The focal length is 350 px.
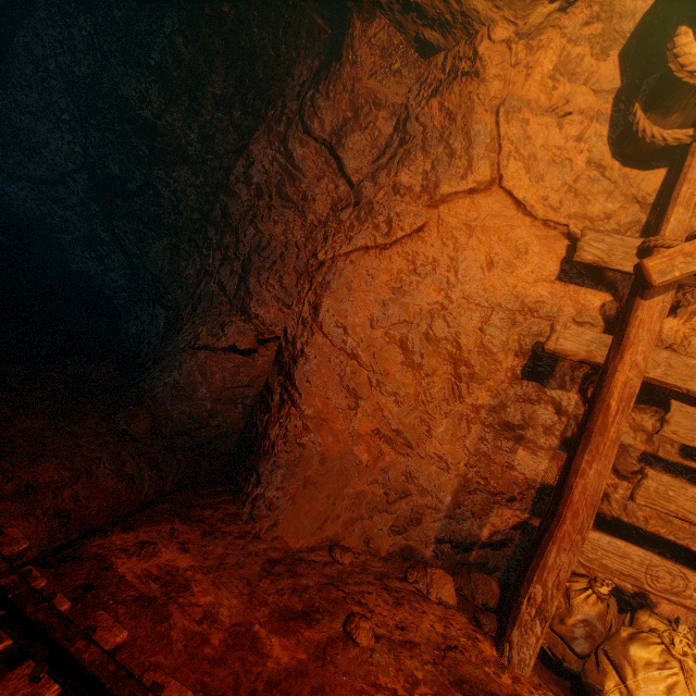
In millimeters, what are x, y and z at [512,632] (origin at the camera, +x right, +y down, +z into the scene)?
(1131, 1952, 2389)

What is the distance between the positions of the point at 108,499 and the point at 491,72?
14.4ft

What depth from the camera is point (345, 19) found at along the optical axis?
3.28 m

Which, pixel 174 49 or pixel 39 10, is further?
pixel 39 10

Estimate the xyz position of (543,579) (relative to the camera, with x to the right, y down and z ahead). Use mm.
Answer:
(1315, 1556, 2344)

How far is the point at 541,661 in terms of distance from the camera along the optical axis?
2.50m

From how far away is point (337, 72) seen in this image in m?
3.34

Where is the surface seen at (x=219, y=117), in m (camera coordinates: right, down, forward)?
(-1.53, -2.73, 4.14)

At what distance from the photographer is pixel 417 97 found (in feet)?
10.5

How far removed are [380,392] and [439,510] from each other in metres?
1.20

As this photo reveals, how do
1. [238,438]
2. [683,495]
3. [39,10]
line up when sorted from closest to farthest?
[683,495], [238,438], [39,10]

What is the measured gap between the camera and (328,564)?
2717mm

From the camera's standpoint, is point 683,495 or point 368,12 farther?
point 368,12

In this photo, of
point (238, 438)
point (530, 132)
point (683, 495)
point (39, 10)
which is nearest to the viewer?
point (683, 495)

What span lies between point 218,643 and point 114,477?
1.60 metres

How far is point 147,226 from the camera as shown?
4.73 metres

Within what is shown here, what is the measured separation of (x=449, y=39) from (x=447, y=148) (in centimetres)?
82

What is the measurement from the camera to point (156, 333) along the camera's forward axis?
4.23 m

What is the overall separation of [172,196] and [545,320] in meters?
4.51

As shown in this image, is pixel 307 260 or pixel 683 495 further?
pixel 307 260

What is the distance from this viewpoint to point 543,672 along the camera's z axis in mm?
2402

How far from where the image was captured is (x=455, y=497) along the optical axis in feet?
10.3

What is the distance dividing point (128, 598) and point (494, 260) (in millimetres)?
3429
